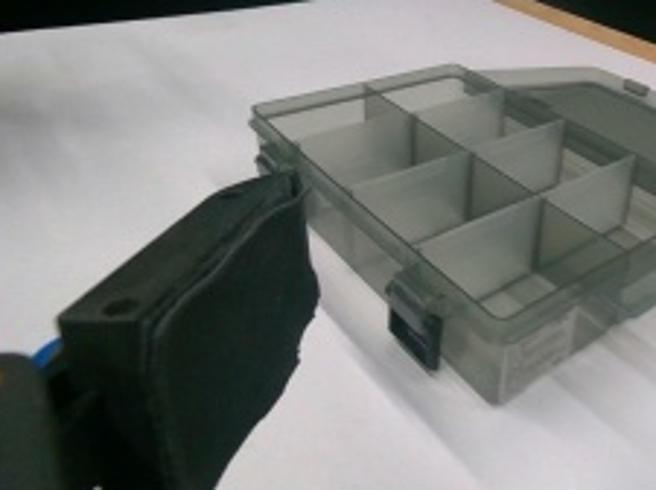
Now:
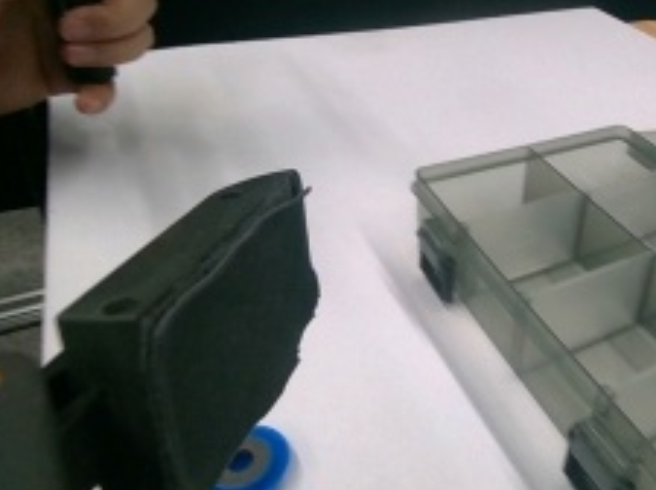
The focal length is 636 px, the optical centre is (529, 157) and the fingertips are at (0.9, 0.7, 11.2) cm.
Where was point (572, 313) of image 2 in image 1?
[401, 211]
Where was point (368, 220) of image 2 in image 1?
[215, 166]
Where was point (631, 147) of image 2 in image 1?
[466, 84]
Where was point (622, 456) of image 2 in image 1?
[427, 294]
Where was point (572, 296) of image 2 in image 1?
[396, 190]
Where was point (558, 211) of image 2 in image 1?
[390, 133]
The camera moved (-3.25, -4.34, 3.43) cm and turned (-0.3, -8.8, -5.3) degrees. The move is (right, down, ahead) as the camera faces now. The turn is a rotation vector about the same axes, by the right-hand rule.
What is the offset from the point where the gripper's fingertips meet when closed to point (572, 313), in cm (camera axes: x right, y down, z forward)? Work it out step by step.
Match in image 1: (401, 211)
Lens distortion: small
With the camera's turn undone = (401, 211) rotated by (0.3, 8.8, 5.3) degrees = (496, 199)
Disparity in y = 199 - 313 = -114 px
Pixels from centre = 199 - 157 = 42 px
Depth = (focal length * move down - pixels from centre * move ahead) / disparity = (636 * (-4.34) - 42 * 3.43) / (-114) = (-2760.24 - 144.06) / (-114) = -2904.3 / (-114) = 25.5 cm
Right of the camera = (x - centre x) * depth / focal length = (572 - 529) * 25.5 / 636 = 1.7 cm
Down from the camera = (y - centre y) * depth / focal length = (313 - 157) * 25.5 / 636 = 6.3 cm
From the fingertips = (right, down, depth) - fingertips = (1.7, 6.3, 25.5) - (0.9, 0.7, 11.2) = (0.8, 5.6, 14.3) cm
Between the fingers? no
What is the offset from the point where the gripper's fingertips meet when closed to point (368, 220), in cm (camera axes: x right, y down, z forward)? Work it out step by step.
Match in image 1: (215, 166)
Lens distortion: small
With the camera's turn undone = (215, 166) rotated by (0.3, 8.8, 5.3) degrees = (329, 139)
Disparity in y = 139 - 220 = -81 px
Pixels from centre = 139 - 157 = -18 px
Depth = (focal length * move down - pixels from centre * move ahead) / disparity = (636 * (-4.34) - (-18) * 3.43) / (-81) = (-2760.24 - (-61.74)) / (-81) = -2698.5 / (-81) = 33.3 cm
Right of the camera = (x - centre x) * depth / focal length = (368 - 529) * 33.3 / 636 = -8.4 cm
Down from the camera = (y - centre y) * depth / focal length = (220 - 157) * 33.3 / 636 = 3.3 cm
From the fingertips = (right, down, depth) - fingertips = (-8.4, 3.3, 33.3) - (0.9, 0.7, 11.2) = (-9.3, 2.6, 22.1) cm
Between the fingers? no
